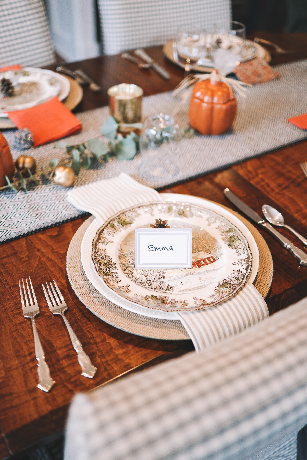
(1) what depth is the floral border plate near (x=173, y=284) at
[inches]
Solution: Approximately 34.4 inches
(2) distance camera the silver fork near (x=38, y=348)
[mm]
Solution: Approximately 791 millimeters
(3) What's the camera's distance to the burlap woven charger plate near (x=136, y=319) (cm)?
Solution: Approximately 82.2 centimeters
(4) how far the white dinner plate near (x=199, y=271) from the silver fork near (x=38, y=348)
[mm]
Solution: Approximately 284 millimeters
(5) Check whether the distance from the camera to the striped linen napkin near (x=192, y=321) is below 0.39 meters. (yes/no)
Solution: No
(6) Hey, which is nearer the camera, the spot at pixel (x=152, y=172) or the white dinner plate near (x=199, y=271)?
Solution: The white dinner plate near (x=199, y=271)
